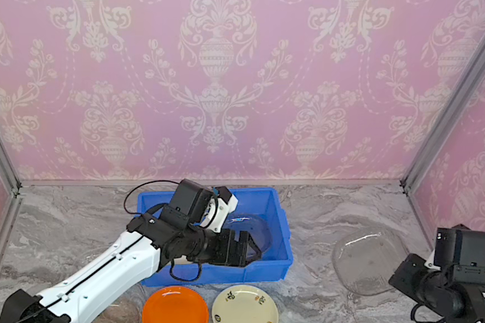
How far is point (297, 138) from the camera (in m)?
1.150
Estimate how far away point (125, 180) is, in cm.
126.6
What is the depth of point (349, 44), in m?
0.940
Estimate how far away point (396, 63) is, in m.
0.974
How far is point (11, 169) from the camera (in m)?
1.223
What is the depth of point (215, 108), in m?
1.076
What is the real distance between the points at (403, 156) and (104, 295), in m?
1.035
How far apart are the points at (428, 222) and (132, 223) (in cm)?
96.3
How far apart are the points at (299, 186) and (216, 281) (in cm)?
42.3
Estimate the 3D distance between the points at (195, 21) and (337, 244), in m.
0.572
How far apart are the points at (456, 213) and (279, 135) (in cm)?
49.5
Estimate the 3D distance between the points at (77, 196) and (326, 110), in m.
0.730
